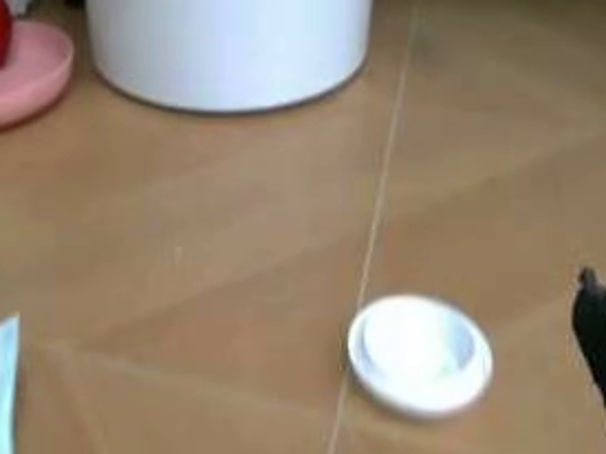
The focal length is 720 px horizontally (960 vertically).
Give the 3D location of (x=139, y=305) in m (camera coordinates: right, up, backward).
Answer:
(-0.133, -0.048, -0.560)

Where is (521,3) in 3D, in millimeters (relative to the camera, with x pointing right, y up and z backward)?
(307, 240, -1098)

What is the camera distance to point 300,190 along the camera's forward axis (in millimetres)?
696

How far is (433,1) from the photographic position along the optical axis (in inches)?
42.92

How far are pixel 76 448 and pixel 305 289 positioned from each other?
8.55 inches

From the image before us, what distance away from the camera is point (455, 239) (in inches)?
25.73

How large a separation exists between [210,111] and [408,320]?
342mm

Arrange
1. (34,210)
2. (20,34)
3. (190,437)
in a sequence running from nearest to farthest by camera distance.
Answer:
(190,437) < (34,210) < (20,34)

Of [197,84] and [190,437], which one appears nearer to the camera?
[190,437]

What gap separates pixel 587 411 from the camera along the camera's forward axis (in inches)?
20.26

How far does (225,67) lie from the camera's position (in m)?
0.768

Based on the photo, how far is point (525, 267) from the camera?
0.631 metres

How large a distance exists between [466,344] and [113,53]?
48.7 centimetres

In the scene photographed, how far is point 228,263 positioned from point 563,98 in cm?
46.2

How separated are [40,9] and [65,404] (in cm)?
67.5

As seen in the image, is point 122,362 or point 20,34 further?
point 20,34

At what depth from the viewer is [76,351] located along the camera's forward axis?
0.515m

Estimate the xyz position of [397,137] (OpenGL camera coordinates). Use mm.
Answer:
(96, 70, -784)

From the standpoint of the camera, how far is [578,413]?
511mm

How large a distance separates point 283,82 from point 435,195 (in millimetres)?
197

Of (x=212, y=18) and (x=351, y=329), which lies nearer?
(x=351, y=329)

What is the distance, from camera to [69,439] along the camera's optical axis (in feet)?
1.488

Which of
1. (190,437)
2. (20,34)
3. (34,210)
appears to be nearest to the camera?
(190,437)
